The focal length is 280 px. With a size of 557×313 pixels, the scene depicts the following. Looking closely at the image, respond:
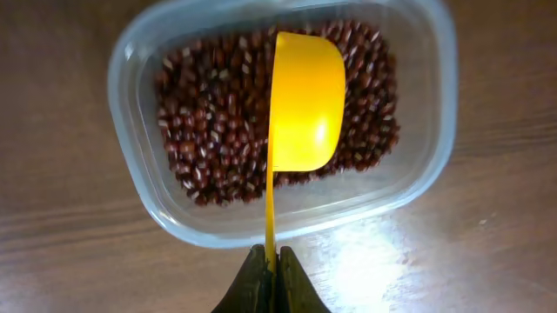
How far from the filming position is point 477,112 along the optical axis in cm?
23.0

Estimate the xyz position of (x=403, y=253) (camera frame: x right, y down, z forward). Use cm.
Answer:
(11.5, 8.8, 25.4)

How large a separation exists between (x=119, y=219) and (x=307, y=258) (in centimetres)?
15.1

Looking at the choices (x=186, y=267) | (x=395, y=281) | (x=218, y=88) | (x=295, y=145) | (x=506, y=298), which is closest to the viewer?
(x=295, y=145)

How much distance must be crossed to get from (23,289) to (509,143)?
406 mm

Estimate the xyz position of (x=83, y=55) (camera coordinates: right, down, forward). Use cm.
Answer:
(-12.1, -6.4, 17.6)

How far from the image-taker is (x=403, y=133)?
224 mm

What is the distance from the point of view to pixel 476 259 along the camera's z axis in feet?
0.887

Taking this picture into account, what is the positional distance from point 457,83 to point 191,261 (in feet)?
0.830

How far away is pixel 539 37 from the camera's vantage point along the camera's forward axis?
0.729ft

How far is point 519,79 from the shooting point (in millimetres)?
229

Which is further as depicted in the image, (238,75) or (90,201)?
(90,201)

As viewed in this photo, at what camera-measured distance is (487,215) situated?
0.259 metres

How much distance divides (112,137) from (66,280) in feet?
0.386

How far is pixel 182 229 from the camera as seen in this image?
138 mm

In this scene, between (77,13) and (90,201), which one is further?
(90,201)

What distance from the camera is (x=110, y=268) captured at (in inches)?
8.41

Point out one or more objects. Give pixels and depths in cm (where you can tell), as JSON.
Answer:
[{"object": "clear tub", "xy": [176, 212]}, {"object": "yellow scoop", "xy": [304, 99], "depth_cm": 11.9}]
